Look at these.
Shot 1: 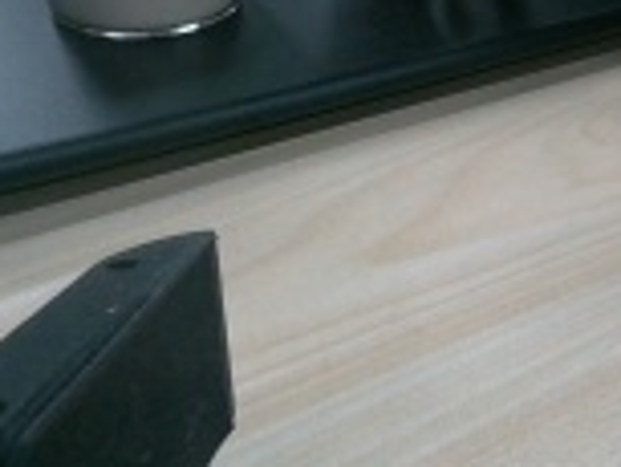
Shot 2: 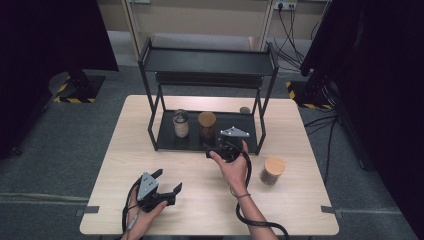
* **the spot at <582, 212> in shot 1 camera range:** 205 mm.
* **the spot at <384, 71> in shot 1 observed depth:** 239 mm.
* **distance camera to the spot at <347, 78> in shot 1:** 236 mm.
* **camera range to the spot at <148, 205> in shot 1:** 222 mm.
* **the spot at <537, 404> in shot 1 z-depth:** 162 mm.
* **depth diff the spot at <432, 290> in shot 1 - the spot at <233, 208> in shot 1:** -29 mm.
